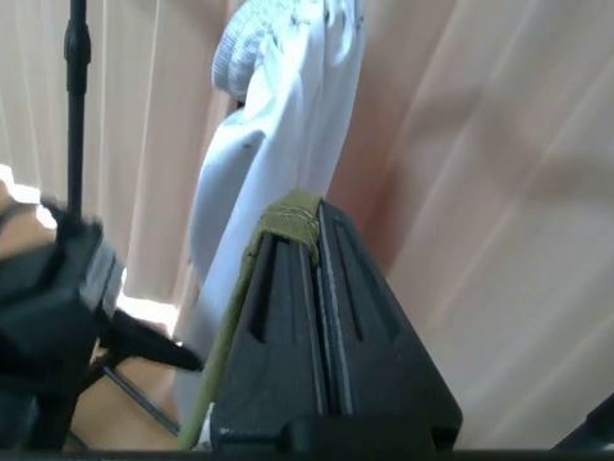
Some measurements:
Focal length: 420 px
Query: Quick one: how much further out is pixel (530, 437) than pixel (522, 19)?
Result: Pixel (530, 437) is 262 millimetres farther back.
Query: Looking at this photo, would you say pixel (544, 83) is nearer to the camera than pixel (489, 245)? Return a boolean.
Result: True
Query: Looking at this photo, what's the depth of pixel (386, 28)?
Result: Its depth is about 531 millimetres.
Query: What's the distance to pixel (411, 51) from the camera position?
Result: Its depth is about 534 millimetres.
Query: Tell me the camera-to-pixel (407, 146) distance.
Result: 597 millimetres or so.
